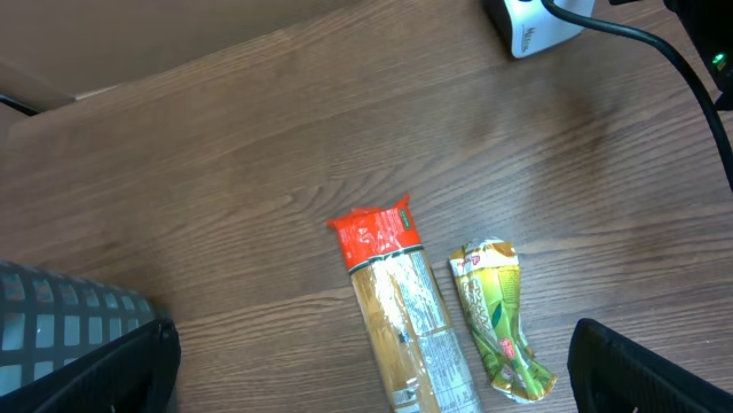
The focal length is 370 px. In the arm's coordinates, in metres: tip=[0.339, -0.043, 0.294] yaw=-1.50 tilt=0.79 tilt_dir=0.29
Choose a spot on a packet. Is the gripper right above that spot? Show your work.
Packet: pixel (420, 360)
Going straight down, the gripper lands at: (427, 330)
Error right in the picture ≈ -0.007 m
Error up in the picture ≈ -0.027 m
Picture right, in the arm's axes = (cos(yaw), sin(yaw)) = (cos(-1.50), sin(-1.50)) = (0.071, -0.997)
Picture up, in the arm's axes = (-sin(yaw), cos(yaw)) = (0.997, 0.071)
Move = error right × picture right + error up × picture up = -0.007 × (0.071, -0.997) + (-0.027) × (0.997, 0.071) = (-0.027, 0.005) m
New position = tip + move = (0.339, -0.043) + (-0.027, 0.005) = (0.312, -0.038) m
Distance to move = √((-0.027)² + 0.005²) = 0.027 m
Lined up (within 0.02 m)? 0.027 ≥ 0.02, so no
